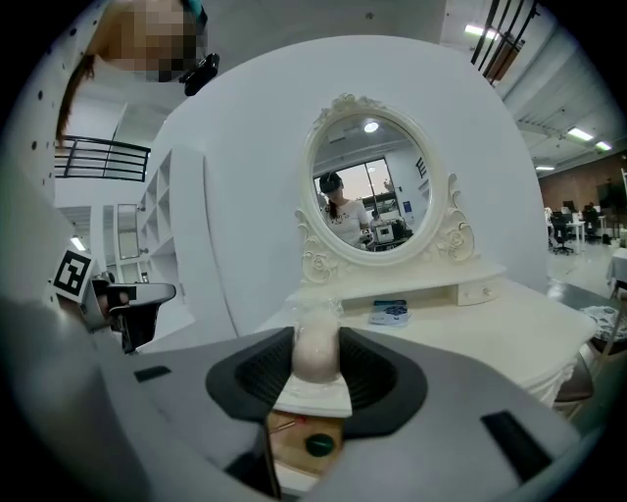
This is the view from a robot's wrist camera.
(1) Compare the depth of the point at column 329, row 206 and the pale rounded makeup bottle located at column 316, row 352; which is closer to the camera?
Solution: The pale rounded makeup bottle located at column 316, row 352.
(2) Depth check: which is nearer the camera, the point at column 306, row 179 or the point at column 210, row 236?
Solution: The point at column 306, row 179.
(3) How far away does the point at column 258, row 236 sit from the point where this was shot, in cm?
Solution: Approximately 71.5 cm.
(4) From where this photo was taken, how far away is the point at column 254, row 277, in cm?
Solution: Approximately 76.3 cm.
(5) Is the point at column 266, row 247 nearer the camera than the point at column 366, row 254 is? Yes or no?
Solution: No.
